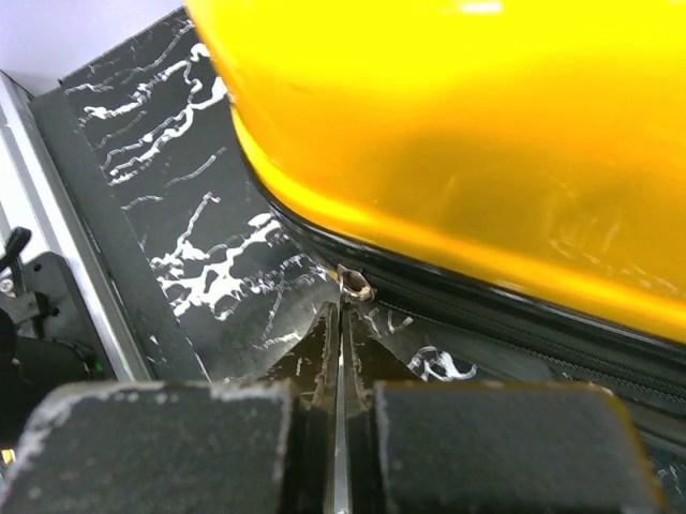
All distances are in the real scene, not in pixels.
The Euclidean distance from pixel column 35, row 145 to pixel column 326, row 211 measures 35.9 cm.
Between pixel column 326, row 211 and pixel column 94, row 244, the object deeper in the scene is pixel column 94, row 244.
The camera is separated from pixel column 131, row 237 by 31.1 cm.
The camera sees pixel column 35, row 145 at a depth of 35.1 cm.
